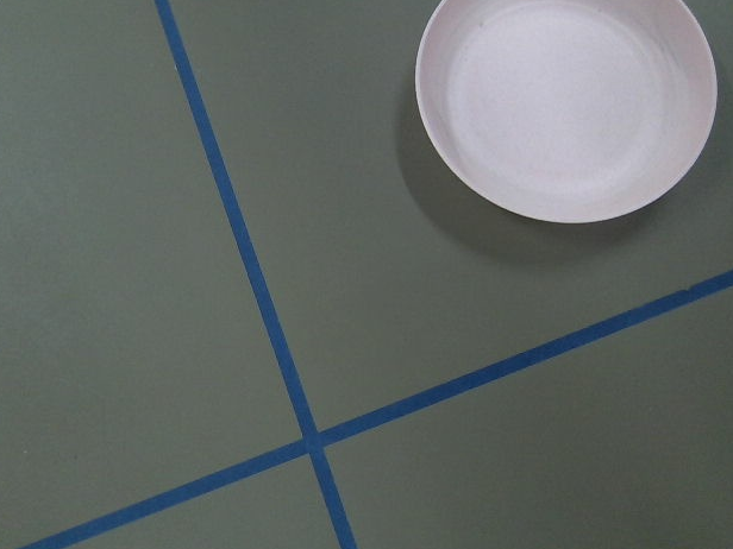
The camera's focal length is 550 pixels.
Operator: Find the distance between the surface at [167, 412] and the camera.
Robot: 15 inches.
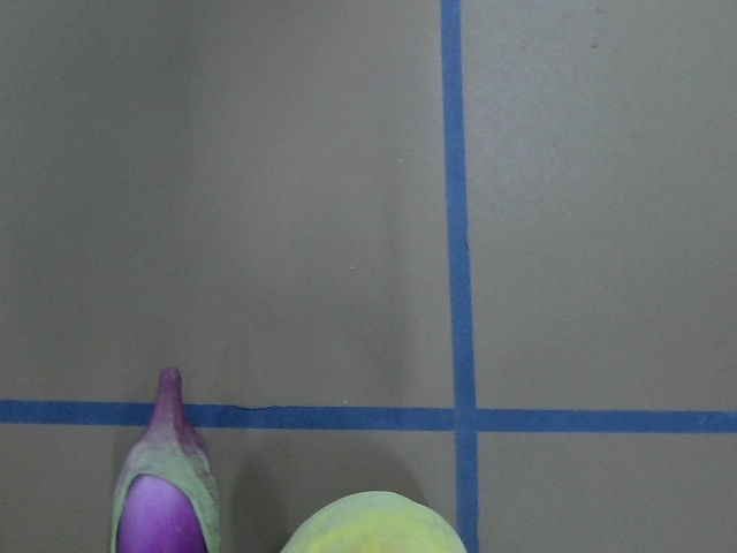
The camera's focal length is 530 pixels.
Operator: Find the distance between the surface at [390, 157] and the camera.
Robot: 10 inches.
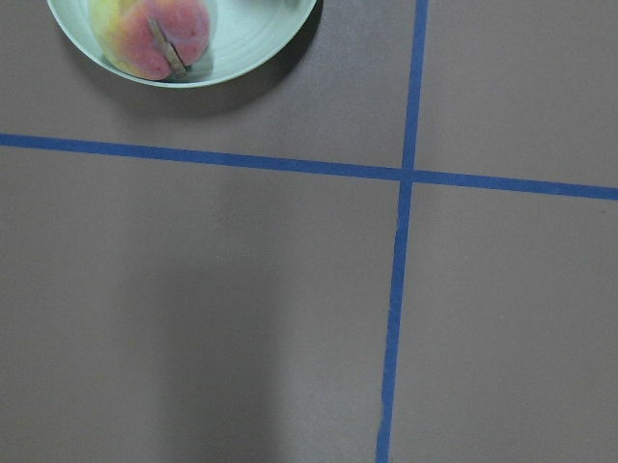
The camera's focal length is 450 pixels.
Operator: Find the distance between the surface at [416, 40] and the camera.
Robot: 15 inches.
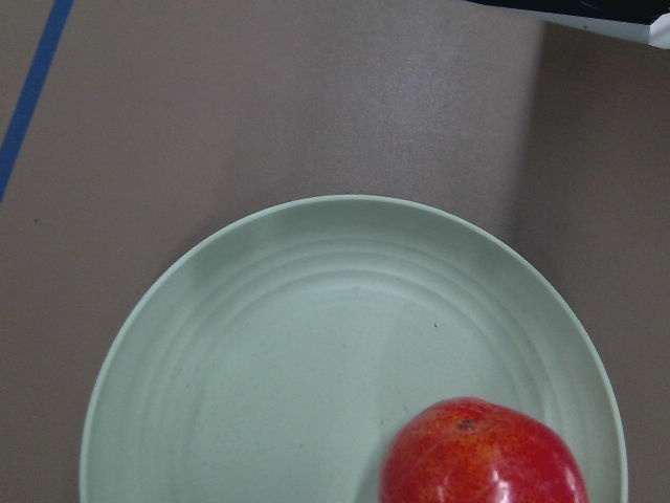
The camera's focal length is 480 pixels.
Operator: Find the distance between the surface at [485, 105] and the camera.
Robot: 10 inches.
